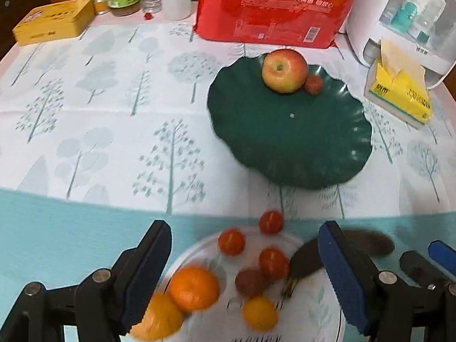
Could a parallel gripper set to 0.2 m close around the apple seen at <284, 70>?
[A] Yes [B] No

A

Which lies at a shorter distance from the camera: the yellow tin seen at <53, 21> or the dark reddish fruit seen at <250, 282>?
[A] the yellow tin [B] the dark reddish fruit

B

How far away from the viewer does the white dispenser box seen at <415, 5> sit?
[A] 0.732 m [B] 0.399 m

B

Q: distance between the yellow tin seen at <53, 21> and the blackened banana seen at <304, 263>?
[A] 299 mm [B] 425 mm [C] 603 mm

C

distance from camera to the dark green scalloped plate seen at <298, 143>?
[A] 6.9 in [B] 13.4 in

B

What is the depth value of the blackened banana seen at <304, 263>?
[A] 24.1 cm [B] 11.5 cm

A

